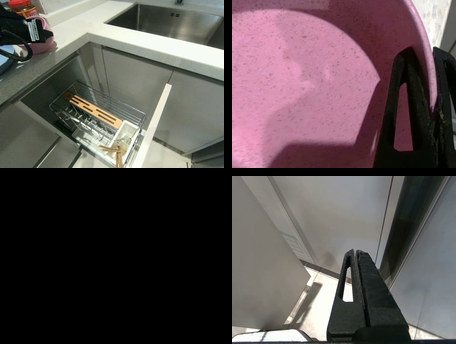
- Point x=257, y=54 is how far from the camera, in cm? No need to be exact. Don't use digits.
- Twenty centimetres.
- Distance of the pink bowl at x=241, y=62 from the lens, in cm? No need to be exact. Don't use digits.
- Twenty centimetres.
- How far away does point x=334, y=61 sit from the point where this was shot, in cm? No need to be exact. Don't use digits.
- Nineteen centimetres.
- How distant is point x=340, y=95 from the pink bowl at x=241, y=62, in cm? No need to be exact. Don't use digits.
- Six centimetres.
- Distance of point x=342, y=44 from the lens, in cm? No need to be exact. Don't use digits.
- Nineteen centimetres.
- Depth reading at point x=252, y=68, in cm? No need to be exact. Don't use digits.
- Twenty centimetres.
